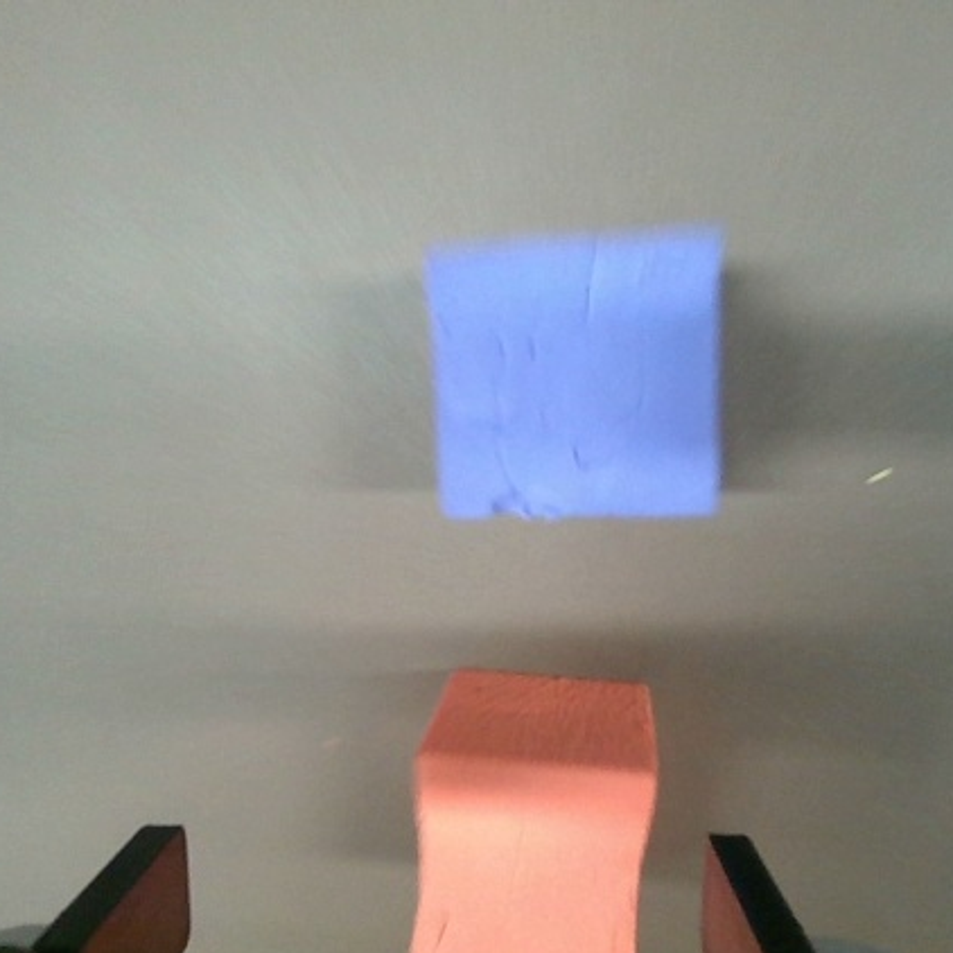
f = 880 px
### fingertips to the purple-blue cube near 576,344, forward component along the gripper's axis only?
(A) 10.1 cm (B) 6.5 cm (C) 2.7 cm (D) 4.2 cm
C

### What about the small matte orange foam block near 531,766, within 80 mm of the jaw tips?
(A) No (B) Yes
B

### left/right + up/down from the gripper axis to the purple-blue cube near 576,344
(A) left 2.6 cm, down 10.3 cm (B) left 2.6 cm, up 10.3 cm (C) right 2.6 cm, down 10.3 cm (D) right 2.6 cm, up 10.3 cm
D

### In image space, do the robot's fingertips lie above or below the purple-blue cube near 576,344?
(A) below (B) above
A

